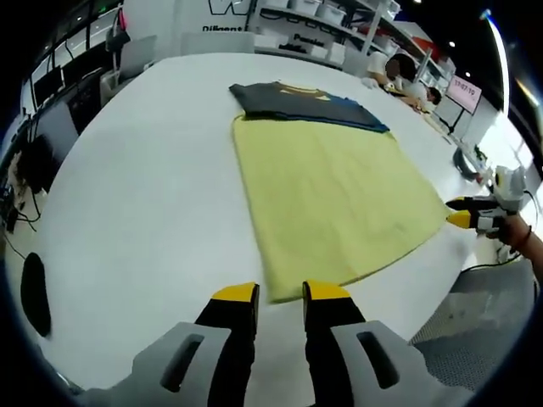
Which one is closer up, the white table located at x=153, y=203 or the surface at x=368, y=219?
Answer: the white table located at x=153, y=203
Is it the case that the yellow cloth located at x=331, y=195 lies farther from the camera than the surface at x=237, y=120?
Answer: no
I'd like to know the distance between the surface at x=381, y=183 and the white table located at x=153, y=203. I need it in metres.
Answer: 0.283 m
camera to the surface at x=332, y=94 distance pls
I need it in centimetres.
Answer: 42.7 cm
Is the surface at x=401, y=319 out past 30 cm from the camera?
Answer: no
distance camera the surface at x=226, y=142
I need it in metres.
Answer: 0.211 m
